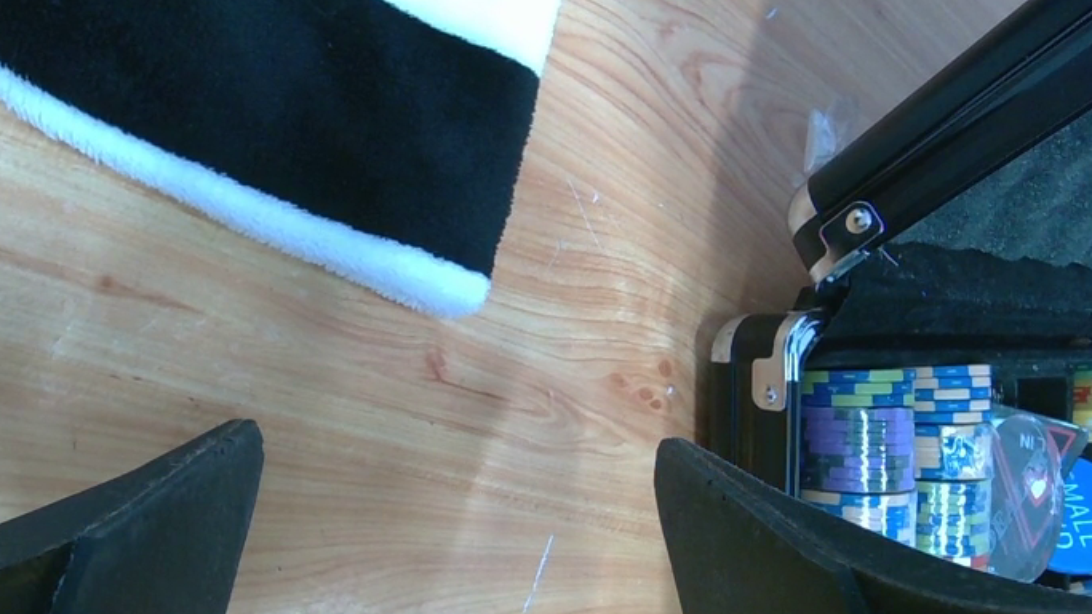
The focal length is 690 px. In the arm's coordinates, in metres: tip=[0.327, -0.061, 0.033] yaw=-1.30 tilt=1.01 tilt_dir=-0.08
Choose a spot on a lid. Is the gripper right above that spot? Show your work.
Lid: pixel (1036, 74)
Going straight down, the gripper lands at: (408, 438)
Error right in the image ~ 0.093 m
Error up in the image ~ 0.076 m
Image right, in the arm's axes = (cos(yaw), sin(yaw)) = (cos(-1.30), sin(-1.30)) = (0.267, -0.964)
Image up, in the arm's axes = (-sin(yaw), cos(yaw)) = (0.964, 0.267)
Move = error right * image right + error up * image up = 0.093 * (0.267, -0.964) + 0.076 * (0.964, 0.267) = (0.098, -0.069) m
New position = tip + move = (0.327, -0.061) + (0.098, -0.069) = (0.425, -0.130) m
Distance to move = sqrt(0.098**2 + (-0.069)**2) = 0.120 m
Lined up (within 0.02 m)? 0.120 >= 0.02, so no
